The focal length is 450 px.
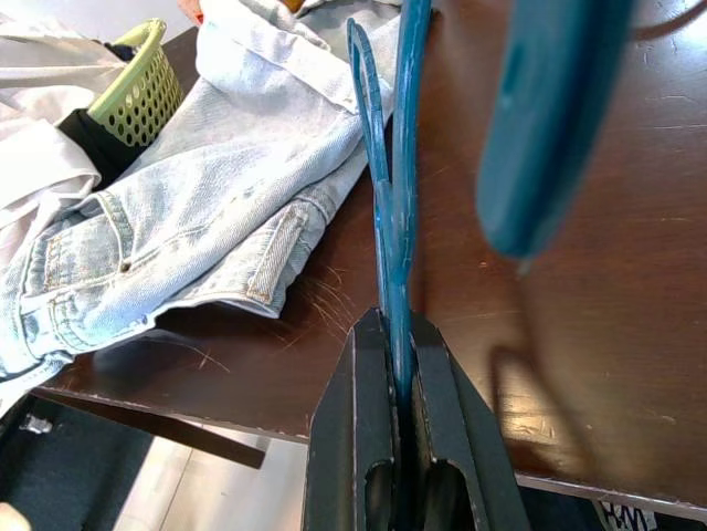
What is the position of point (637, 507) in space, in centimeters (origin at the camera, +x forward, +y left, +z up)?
(12.3, -8.0, -6.9)

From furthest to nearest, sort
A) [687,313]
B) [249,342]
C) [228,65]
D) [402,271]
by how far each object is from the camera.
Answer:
1. [228,65]
2. [249,342]
3. [687,313]
4. [402,271]

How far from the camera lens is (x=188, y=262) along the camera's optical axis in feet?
0.814

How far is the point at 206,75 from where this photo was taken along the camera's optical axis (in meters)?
0.379

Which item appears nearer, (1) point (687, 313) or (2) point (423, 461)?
(2) point (423, 461)

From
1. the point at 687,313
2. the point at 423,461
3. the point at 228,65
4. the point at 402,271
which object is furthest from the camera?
the point at 228,65

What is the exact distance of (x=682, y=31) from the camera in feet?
0.661

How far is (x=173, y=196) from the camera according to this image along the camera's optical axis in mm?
292

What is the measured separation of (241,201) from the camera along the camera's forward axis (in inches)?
9.97

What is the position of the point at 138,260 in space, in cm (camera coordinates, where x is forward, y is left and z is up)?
(26.6, 12.9, 0.0)

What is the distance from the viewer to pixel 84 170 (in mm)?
332

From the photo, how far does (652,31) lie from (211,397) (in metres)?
0.283

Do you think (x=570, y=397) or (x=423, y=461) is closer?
(x=423, y=461)

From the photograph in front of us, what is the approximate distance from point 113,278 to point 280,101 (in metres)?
0.173

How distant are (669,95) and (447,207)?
10.3cm

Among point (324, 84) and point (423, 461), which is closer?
point (423, 461)

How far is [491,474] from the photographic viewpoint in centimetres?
6.4

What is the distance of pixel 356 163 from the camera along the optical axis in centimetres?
26.4

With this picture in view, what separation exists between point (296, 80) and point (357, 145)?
0.092 m

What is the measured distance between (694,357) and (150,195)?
0.984 ft

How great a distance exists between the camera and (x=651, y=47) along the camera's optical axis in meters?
0.205

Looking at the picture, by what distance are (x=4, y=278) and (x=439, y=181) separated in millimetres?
286

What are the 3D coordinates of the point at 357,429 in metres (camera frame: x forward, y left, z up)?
(0.068, -0.001, -0.026)
